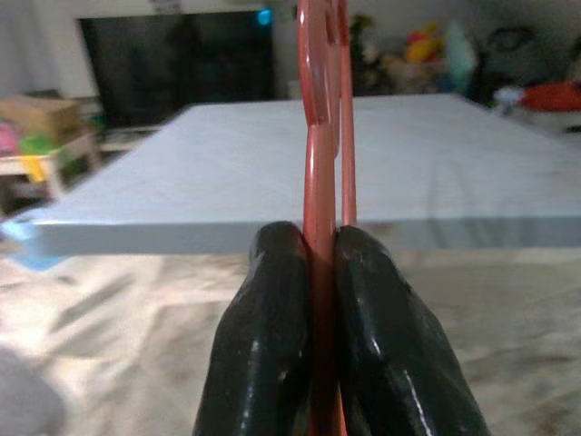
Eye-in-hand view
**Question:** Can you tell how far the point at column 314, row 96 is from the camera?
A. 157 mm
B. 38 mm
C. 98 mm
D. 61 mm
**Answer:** C

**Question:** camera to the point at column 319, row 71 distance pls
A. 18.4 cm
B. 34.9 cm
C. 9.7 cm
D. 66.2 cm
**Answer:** C

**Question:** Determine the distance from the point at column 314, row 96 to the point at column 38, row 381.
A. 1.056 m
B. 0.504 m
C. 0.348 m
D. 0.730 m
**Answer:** B

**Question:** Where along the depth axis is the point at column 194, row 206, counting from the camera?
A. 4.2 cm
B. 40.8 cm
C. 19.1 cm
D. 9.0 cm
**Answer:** B

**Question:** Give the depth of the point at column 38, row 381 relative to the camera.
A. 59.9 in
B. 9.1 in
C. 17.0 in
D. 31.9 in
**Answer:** C

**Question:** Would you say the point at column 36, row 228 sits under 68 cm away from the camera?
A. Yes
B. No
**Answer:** A

